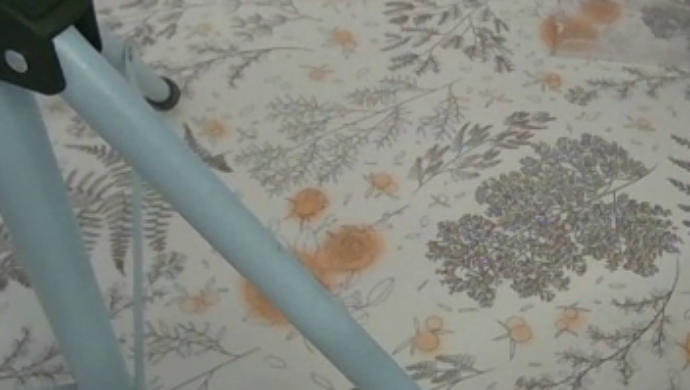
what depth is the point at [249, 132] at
Roughly 51.2 cm from the viewpoint.

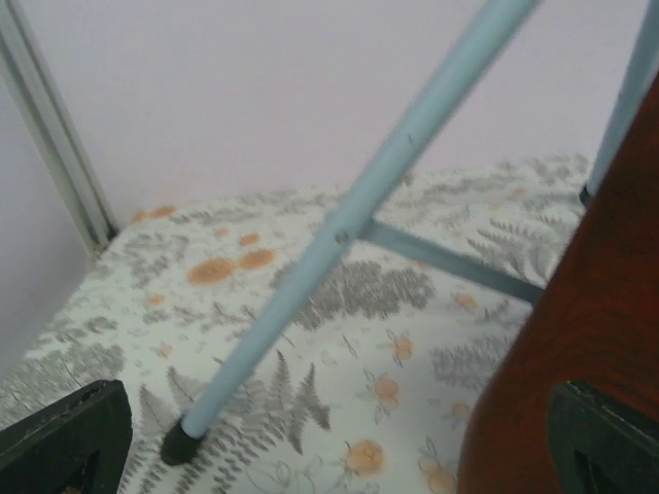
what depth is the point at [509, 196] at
Roughly 43.1 cm from the viewpoint.

